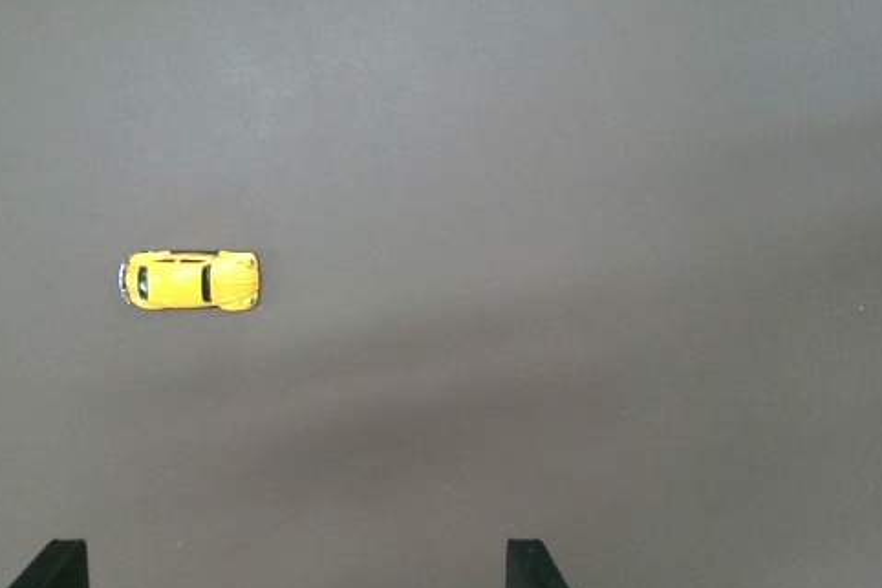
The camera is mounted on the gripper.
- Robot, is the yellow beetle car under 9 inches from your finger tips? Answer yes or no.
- No
